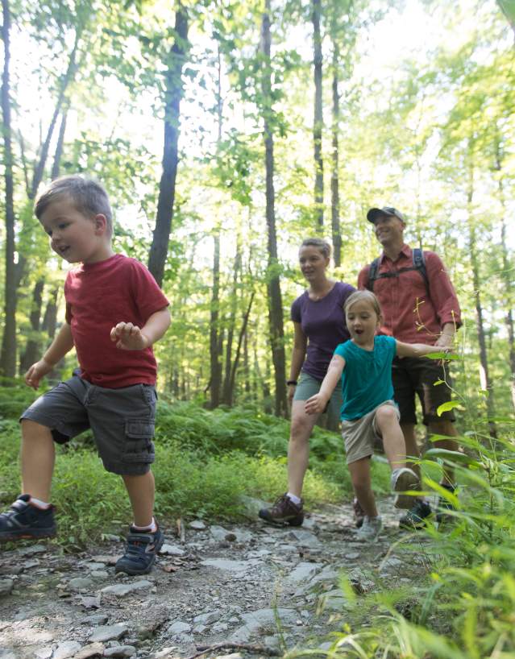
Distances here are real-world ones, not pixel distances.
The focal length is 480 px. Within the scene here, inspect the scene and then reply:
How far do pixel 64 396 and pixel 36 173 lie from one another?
54.1ft

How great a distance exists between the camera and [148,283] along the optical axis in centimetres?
295

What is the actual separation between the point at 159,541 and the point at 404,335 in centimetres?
248

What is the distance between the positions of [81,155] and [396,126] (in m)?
10.9

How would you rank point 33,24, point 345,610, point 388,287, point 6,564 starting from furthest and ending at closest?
point 33,24 > point 388,287 > point 6,564 > point 345,610

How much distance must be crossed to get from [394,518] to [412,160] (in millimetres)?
12546

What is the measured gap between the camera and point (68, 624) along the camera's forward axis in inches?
80.7

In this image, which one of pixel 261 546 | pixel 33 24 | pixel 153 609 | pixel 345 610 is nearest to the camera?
pixel 345 610

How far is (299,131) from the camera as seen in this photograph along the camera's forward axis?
1564 centimetres

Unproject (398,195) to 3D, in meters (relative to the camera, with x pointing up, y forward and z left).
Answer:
(4.51, 16.22, -4.74)

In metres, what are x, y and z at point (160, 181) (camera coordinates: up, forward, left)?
(2.34, 7.66, 1.53)

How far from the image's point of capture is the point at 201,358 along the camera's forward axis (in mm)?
29469

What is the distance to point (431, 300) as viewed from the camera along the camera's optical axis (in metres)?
4.06

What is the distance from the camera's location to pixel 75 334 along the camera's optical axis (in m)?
2.96

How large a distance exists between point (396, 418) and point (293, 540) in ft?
4.10

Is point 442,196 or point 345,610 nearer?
point 345,610

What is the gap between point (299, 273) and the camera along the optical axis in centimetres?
1268

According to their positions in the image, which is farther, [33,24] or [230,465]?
[33,24]

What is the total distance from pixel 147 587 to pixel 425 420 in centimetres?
261

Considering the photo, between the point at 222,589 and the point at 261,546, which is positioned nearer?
the point at 222,589

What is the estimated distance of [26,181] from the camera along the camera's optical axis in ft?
58.4

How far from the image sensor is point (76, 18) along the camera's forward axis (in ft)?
22.9

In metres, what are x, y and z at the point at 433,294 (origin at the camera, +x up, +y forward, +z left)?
(0.29, 4.03, -1.47)
